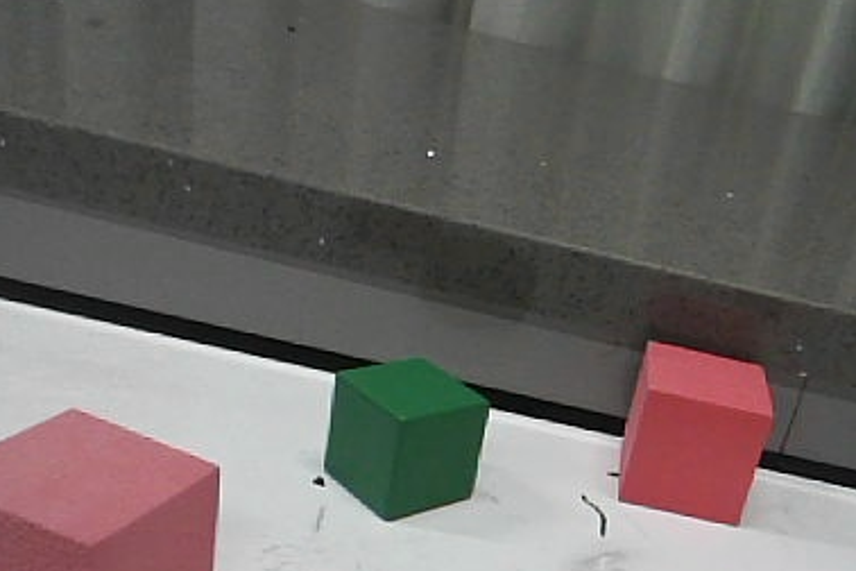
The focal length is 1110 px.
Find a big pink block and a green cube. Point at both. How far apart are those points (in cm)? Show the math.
Big pink block: pixel (73, 531), depth ≈ 31.6 cm
Green cube: pixel (404, 433), depth ≈ 44.6 cm
Difference in the image plane ≈ 7.7 cm
Depth difference = 44.6 - 31.6 = 13.0 cm
Total distance = √(difference in the image plane² + depth difference²) = √(7.7² + 13.0²) = 15.1 cm
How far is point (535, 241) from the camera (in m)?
0.542
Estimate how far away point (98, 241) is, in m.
0.559
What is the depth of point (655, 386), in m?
0.501
